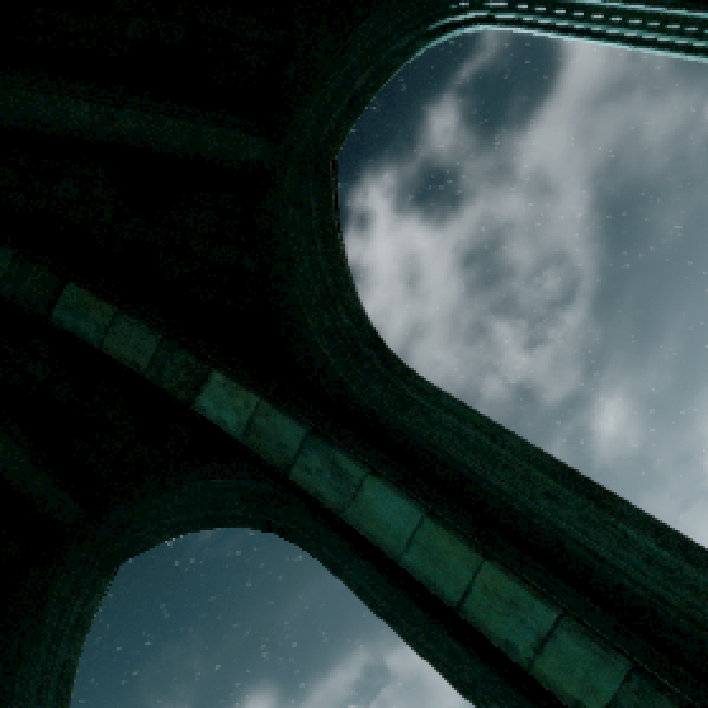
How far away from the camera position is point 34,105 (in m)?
5.64

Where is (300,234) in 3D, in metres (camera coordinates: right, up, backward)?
(-0.41, 0.86, -5.81)

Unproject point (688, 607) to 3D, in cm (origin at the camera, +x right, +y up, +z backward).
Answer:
(153, -118, -395)

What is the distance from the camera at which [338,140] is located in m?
5.64

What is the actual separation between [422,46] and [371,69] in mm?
380

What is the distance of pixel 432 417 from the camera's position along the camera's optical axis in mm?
5116

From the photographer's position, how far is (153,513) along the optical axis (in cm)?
595

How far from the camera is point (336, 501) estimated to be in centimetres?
491

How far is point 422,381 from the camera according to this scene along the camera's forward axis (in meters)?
5.30

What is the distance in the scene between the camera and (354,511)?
4.83 m

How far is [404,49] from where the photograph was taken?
16.6 feet

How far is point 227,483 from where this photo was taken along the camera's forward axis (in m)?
5.72

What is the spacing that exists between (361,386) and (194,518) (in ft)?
5.42

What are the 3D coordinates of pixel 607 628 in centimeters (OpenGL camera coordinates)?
(119, -131, -403)
